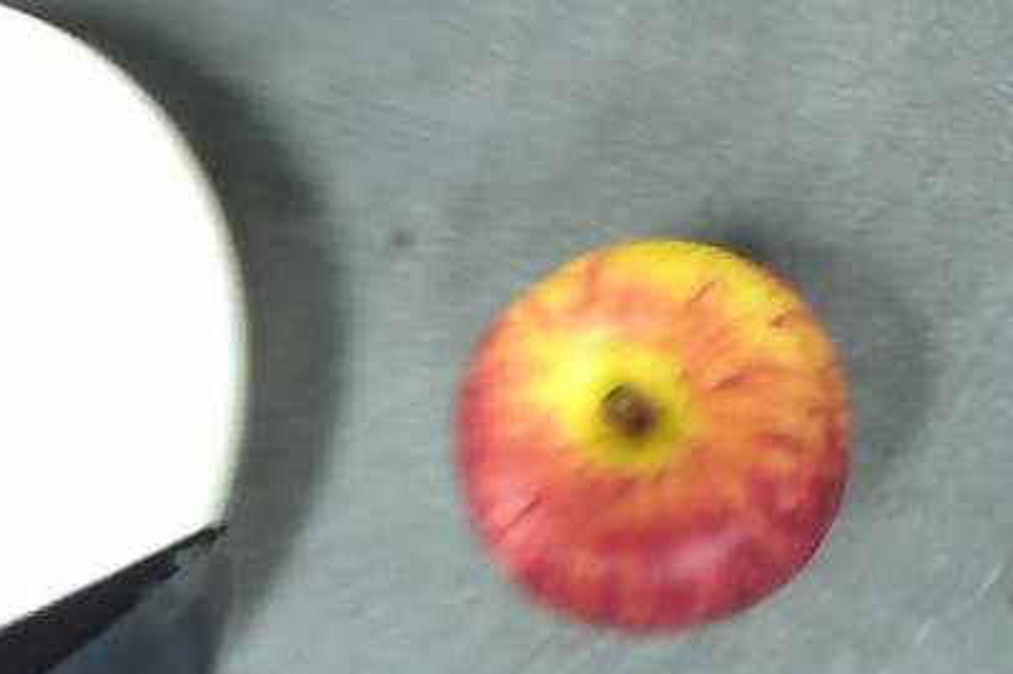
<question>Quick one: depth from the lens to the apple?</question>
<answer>18.9 cm</answer>
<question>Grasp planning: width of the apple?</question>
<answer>6.7 cm</answer>
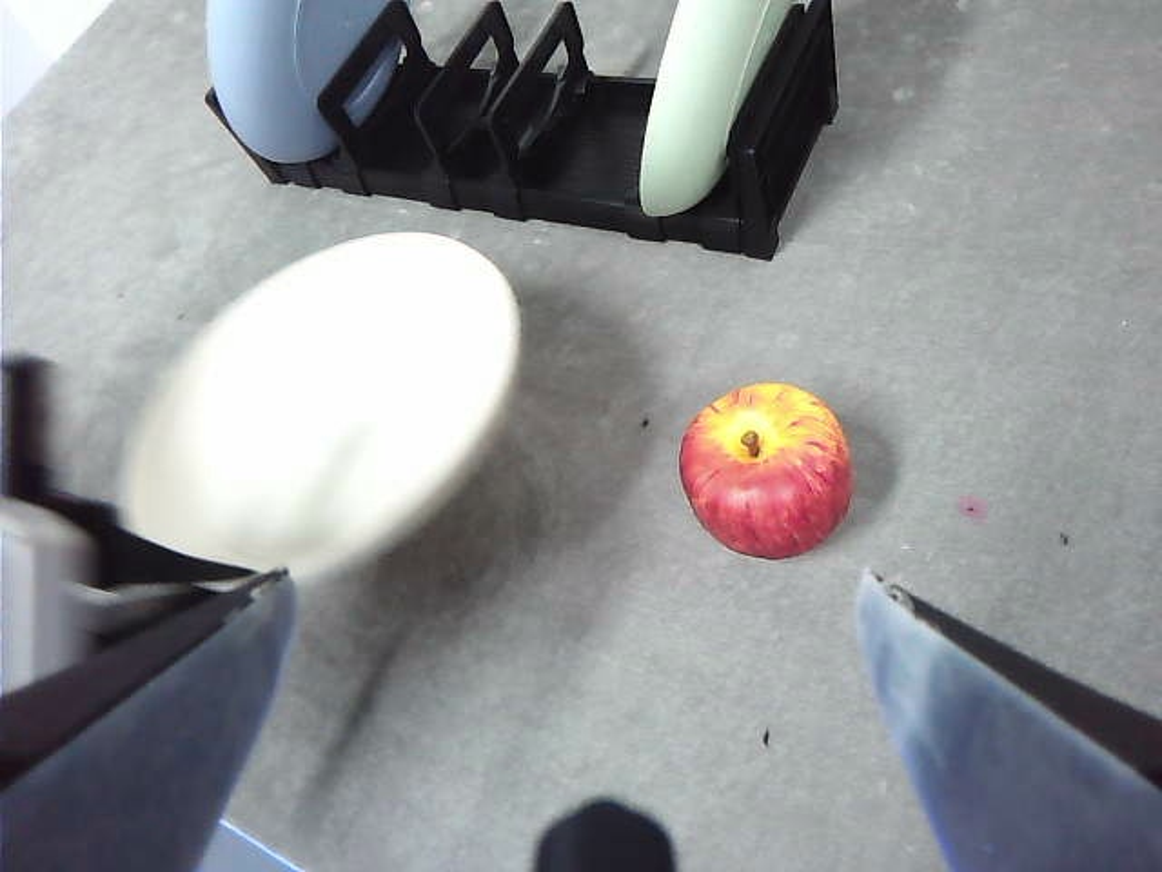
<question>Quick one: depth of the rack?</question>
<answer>51.0 cm</answer>
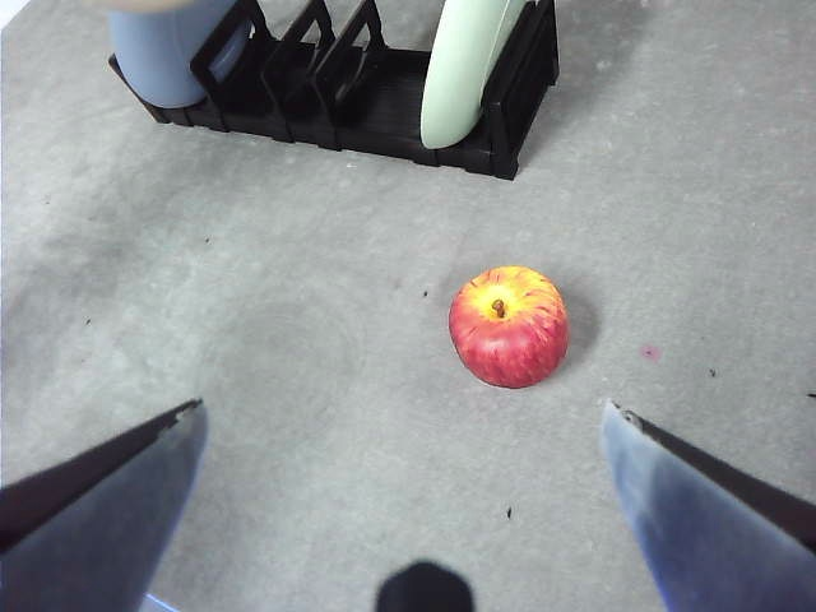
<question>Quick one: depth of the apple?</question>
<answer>32.7 cm</answer>
